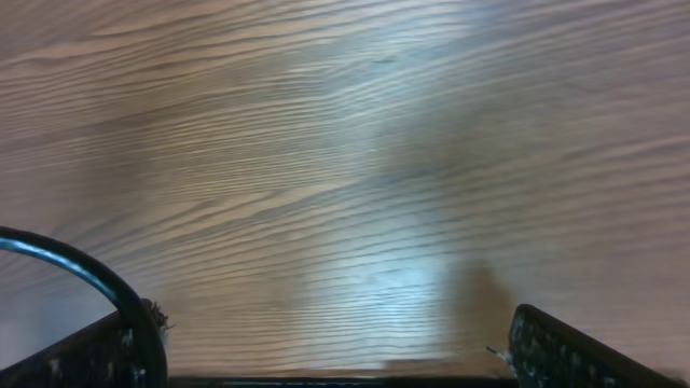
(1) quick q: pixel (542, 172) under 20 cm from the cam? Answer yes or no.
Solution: no
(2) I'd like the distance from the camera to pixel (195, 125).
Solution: 30.7 cm
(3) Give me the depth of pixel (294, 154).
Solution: 29.6 cm
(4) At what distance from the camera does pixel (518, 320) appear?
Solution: 9.2 cm
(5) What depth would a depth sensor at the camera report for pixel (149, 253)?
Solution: 35.9 cm
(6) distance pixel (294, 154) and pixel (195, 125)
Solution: 9.4 cm
